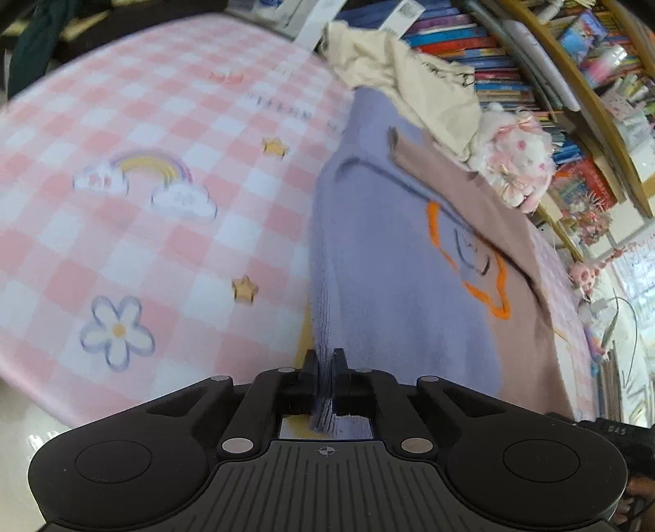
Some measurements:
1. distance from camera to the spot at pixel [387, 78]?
~16.4 inches
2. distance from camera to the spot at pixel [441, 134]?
~18.2 inches
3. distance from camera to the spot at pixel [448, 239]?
~12.0 inches
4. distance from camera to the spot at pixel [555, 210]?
~23.9 inches
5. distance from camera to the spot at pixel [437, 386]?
~3.5 inches
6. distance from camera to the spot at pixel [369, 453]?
~2.3 inches
